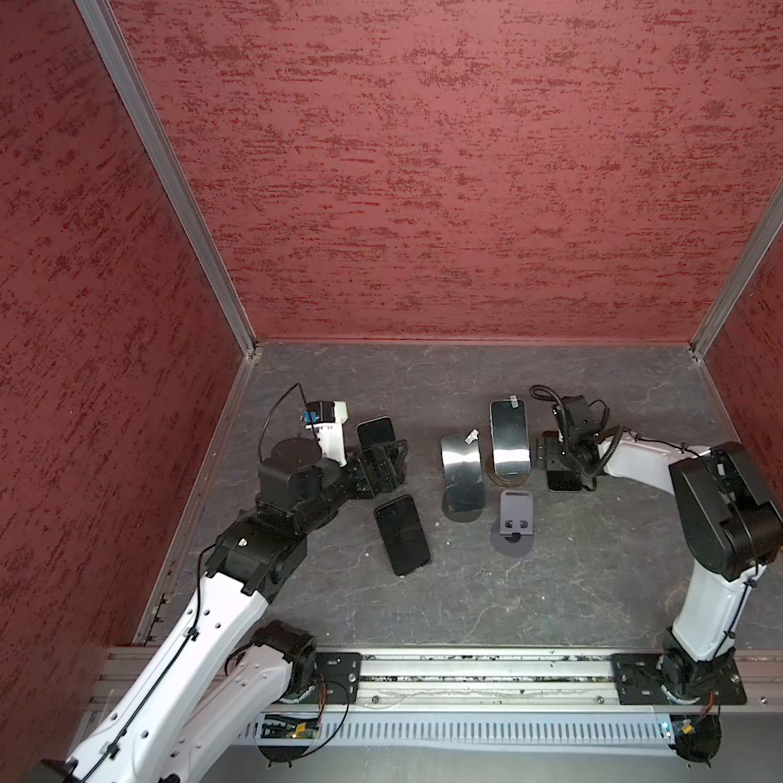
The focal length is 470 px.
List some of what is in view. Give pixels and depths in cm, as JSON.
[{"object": "black phone", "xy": [372, 434], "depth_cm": 91.2}, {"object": "aluminium front rail", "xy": [387, 676], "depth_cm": 77.0}, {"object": "white slotted cable duct", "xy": [297, 733], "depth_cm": 72.8}, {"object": "dark round centre stand", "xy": [464, 517], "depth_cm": 92.4}, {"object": "reflective phone on centre stand", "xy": [464, 500], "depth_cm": 88.5}]
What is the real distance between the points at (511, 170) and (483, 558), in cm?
73.7
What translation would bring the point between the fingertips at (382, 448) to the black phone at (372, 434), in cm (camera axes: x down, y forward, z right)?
-0.5, 17.1, -4.5
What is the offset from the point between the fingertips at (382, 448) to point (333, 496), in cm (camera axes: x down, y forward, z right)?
4.5, -12.8, -4.4
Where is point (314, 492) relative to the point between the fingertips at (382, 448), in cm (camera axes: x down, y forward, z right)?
3.0, -17.7, -5.3
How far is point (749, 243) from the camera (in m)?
1.024
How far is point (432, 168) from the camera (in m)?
0.896
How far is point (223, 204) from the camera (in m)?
0.969
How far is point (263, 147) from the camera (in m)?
0.877
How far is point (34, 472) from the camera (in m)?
0.631
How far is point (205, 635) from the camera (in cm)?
45.8
